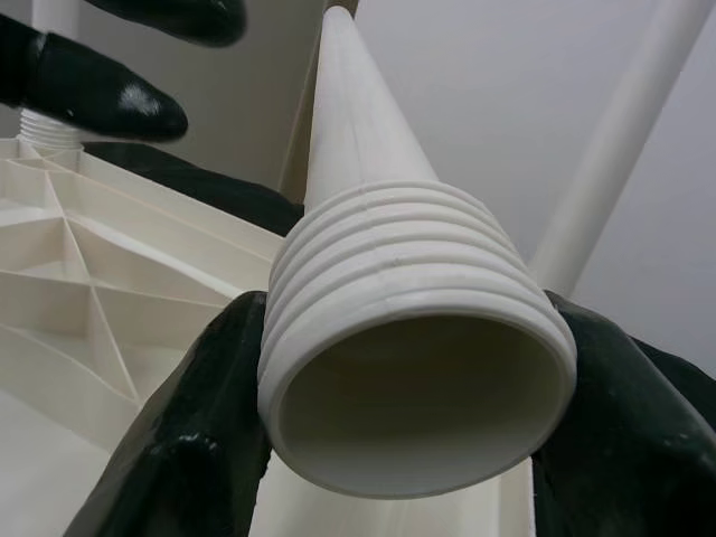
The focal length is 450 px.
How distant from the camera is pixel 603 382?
0.061m

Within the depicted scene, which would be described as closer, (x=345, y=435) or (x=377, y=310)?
(x=377, y=310)

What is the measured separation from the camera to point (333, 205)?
0.071 meters

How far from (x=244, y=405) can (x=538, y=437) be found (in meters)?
0.043

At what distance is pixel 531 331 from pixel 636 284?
545 millimetres

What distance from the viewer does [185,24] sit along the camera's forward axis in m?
0.140

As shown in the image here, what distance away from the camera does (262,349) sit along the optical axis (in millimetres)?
66

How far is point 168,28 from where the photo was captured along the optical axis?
0.142m

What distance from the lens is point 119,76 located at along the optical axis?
0.457 feet

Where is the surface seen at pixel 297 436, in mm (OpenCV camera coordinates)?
(-10, 27, 69)

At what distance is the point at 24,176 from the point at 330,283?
445 millimetres

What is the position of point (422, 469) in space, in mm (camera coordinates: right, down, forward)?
(10, 34, 73)

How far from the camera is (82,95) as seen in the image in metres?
0.136

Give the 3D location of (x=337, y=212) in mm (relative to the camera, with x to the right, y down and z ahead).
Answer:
(-3, -8, 69)

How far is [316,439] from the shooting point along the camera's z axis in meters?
0.071

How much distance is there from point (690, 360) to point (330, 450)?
0.580 m

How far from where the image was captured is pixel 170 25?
0.462ft

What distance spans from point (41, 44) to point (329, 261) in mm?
133
